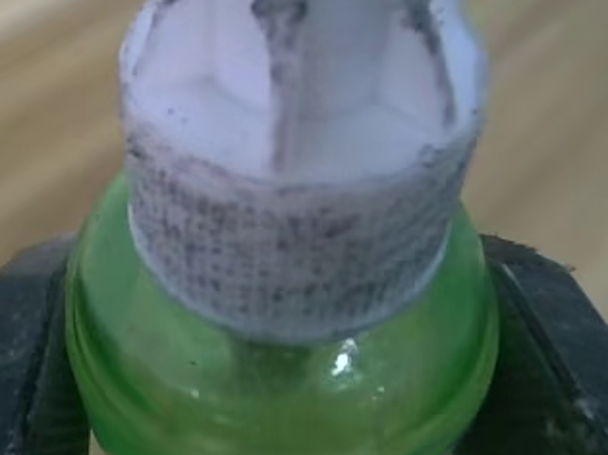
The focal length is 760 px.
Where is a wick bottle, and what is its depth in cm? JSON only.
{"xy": [282, 328], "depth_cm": 5.8}
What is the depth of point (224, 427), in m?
0.063
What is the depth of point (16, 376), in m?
0.065
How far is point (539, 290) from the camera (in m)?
0.073
